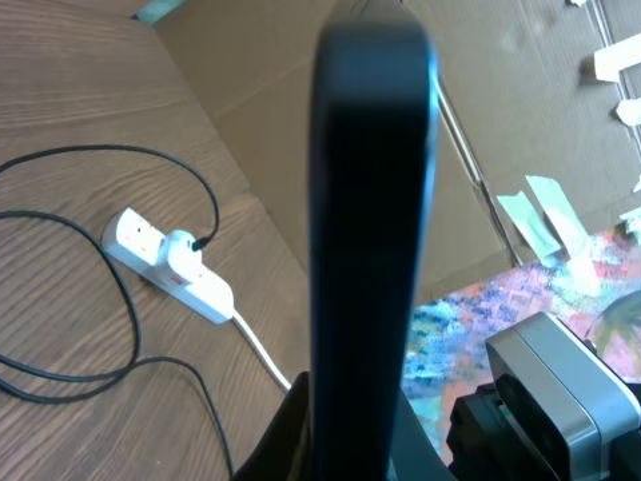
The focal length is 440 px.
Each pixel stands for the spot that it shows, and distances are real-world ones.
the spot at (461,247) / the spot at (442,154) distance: 21.9 centimeters
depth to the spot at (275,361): 72.2 centimeters
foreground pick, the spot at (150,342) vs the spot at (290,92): the spot at (150,342)
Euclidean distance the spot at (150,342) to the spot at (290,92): 59.9 centimeters
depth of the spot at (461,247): 97.9 centimeters
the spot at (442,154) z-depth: 91.0 centimeters
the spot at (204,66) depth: 89.3 centimeters
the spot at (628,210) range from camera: 91.3 centimeters
